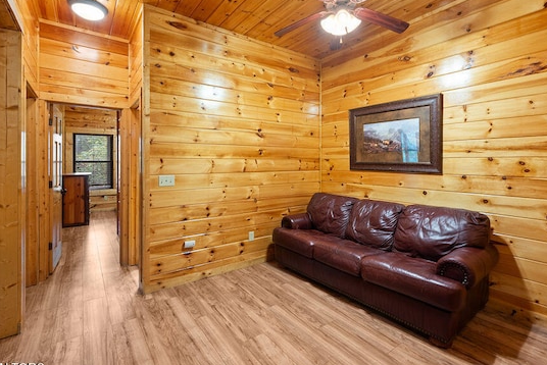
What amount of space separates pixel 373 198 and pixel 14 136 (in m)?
3.49

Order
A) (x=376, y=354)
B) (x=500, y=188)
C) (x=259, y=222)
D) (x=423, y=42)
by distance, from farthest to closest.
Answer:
(x=259, y=222) → (x=423, y=42) → (x=500, y=188) → (x=376, y=354)

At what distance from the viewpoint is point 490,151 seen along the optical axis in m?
2.45

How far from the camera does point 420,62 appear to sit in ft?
9.46

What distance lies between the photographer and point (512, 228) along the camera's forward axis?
2375mm

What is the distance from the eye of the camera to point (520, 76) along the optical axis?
227 cm

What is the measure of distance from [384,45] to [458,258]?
8.16 ft

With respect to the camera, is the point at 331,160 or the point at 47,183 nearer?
the point at 47,183

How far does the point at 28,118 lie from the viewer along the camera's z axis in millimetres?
2817

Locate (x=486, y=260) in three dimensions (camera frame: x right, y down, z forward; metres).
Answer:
(1.67, 0.61, 2.17)

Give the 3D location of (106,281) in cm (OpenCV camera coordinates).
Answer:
(-184, 109, 308)

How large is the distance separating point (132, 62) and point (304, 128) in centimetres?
236

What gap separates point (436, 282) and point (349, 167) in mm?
1940

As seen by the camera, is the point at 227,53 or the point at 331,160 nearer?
the point at 227,53

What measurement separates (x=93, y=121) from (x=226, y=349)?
710 cm

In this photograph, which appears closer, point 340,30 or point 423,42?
point 340,30

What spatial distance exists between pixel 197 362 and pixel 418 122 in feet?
9.68

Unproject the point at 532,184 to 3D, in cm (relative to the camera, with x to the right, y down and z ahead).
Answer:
(214, 1, 226)

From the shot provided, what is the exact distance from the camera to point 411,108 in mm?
2948

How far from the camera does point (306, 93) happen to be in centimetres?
392

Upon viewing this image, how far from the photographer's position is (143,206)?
275cm

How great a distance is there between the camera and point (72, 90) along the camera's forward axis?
305cm

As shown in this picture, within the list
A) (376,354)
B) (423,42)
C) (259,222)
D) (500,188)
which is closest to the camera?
(376,354)
